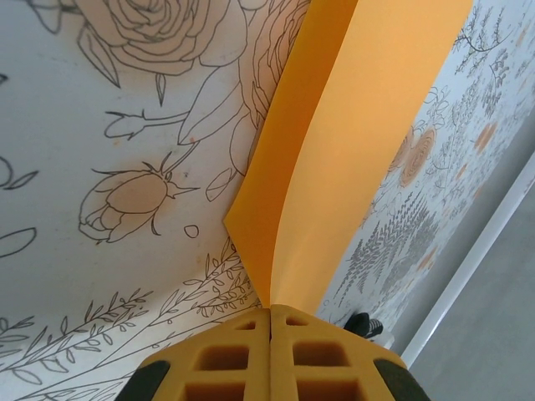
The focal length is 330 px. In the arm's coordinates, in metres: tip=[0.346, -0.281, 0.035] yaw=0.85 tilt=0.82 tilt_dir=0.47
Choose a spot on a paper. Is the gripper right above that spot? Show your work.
Paper: pixel (309, 221)
Where the gripper would land: (217, 274)
Error right in the image ≈ 0.031 m
Error up in the image ≈ 0.010 m
Image right, in the arm's axes = (cos(yaw), sin(yaw)) = (cos(0.85), sin(0.85)) = (0.660, 0.751)
Image up, in the arm's axes = (-sin(yaw), cos(yaw)) = (-0.751, 0.660)
Move = error right × image right + error up × image up = 0.031 × (0.660, 0.751) + 0.010 × (-0.751, 0.660) = (0.013, 0.030) m
Target = tip + move = (0.346, -0.281) + (0.013, 0.030) = (0.359, -0.251) m
Length of the move = √(0.013² + 0.030²) = 0.033 m
Lined up (within 0.02 m)? 0.033 ≥ 0.02, so no
